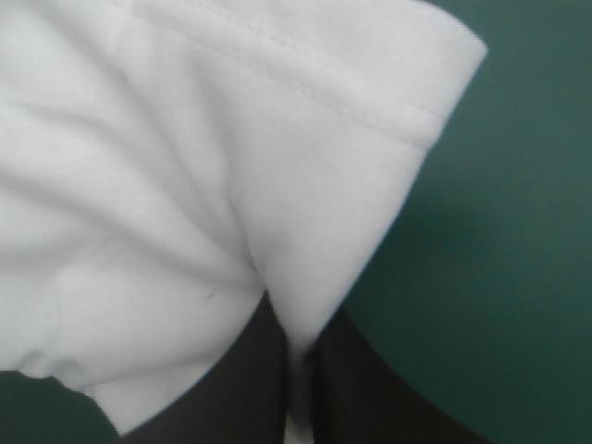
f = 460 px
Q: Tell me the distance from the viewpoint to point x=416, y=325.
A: about 16.7 centimeters
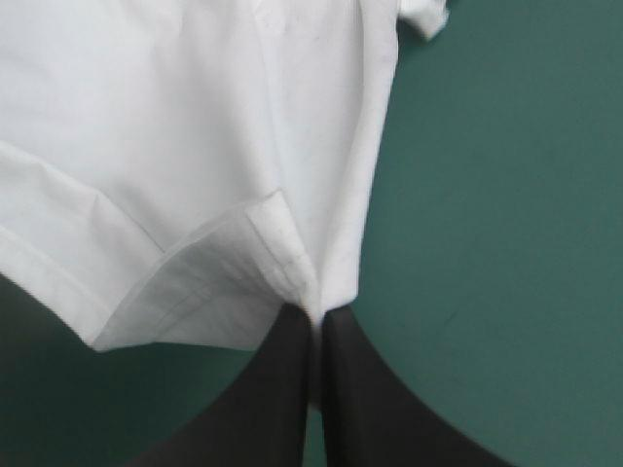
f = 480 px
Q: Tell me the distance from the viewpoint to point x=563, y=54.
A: about 40.3 centimeters
